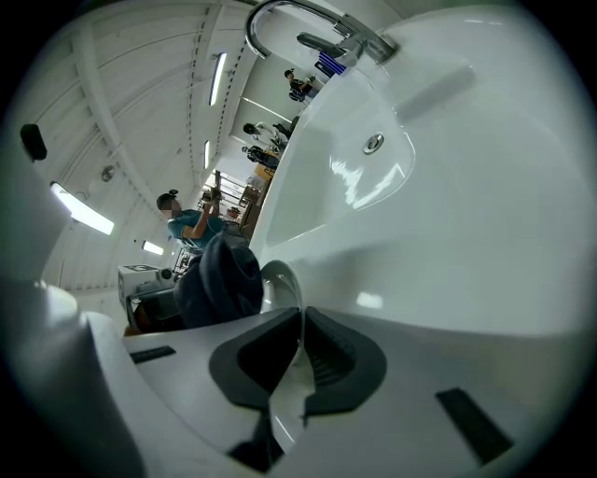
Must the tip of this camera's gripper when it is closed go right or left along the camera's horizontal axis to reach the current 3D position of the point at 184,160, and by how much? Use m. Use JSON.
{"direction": "left", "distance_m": 3.062}

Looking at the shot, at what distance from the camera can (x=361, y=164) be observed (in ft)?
1.113

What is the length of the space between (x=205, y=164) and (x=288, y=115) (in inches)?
122.78

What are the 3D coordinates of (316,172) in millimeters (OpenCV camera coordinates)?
(57, -233, 465)

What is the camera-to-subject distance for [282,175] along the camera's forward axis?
0.440 m

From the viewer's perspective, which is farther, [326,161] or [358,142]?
[326,161]

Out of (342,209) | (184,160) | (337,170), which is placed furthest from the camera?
(184,160)

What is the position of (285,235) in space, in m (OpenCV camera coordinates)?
(-0.038, -0.007, 0.363)

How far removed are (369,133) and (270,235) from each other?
41.0cm

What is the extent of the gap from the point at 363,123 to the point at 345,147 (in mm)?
101

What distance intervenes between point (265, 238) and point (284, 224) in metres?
0.062

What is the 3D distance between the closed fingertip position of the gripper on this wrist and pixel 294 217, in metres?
0.302

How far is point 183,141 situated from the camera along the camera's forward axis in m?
2.346

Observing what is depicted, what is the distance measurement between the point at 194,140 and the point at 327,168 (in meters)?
4.351

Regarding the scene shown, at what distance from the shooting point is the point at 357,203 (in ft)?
1.053

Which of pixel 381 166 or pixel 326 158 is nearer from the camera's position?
pixel 381 166

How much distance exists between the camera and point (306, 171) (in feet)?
1.493

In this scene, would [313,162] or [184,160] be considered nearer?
[313,162]

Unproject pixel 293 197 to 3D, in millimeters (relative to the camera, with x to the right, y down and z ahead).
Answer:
(-21, -122, 407)

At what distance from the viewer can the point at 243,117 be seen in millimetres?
3749

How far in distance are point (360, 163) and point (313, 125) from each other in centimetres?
37.0

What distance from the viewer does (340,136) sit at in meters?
0.469

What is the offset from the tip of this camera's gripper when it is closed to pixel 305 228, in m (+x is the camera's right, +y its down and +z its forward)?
(0.021, -0.081, 0.278)

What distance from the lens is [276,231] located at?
36.2 centimetres

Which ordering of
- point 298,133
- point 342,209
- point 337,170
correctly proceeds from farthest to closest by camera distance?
point 298,133, point 337,170, point 342,209

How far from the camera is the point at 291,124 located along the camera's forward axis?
383.9cm
